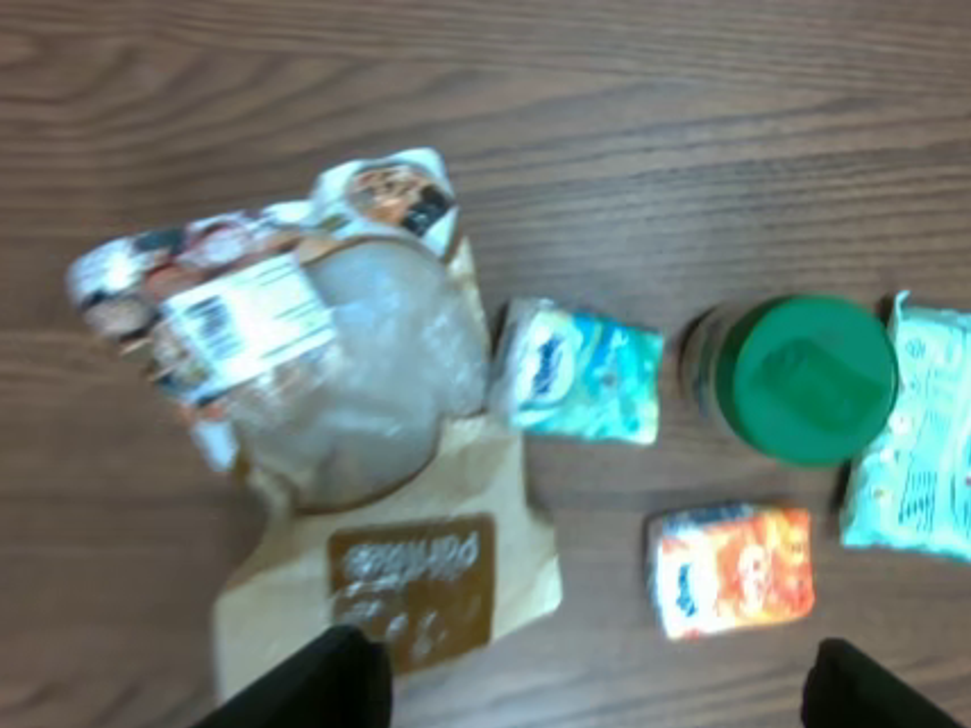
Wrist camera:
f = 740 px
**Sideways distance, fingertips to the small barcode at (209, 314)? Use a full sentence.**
Centering the tool tip on the small barcode at (209, 314) calls for a sideways translation of 15 centimeters to the left.

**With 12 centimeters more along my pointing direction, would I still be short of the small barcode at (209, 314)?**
Yes

